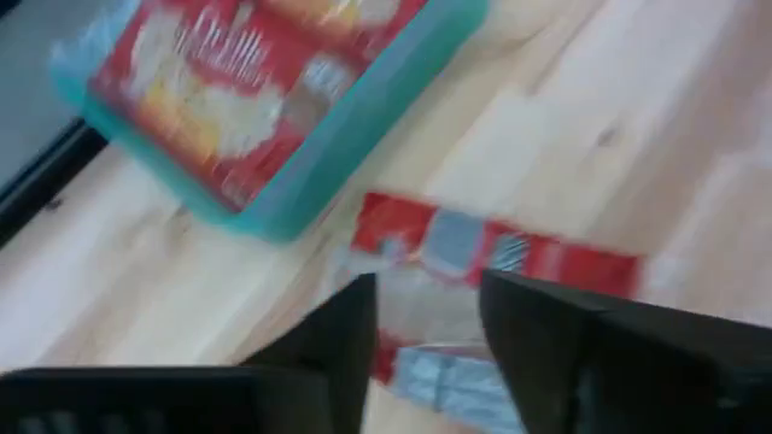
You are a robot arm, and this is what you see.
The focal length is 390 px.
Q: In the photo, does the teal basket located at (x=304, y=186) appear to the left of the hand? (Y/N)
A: Y
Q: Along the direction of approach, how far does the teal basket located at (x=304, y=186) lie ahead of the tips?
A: 11.5 cm
